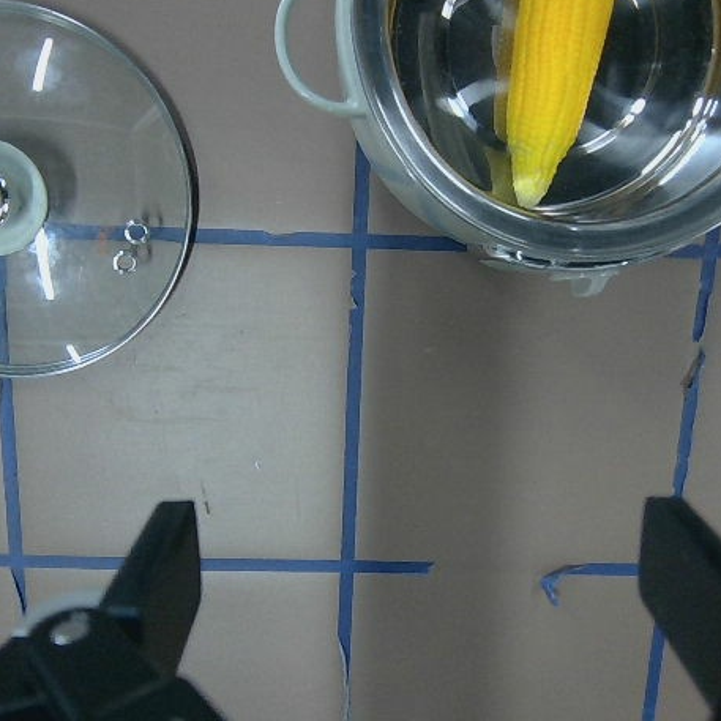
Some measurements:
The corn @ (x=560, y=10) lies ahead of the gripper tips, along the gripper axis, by 0.256 m.
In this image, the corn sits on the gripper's right.
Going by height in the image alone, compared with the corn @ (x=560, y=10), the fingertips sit lower.
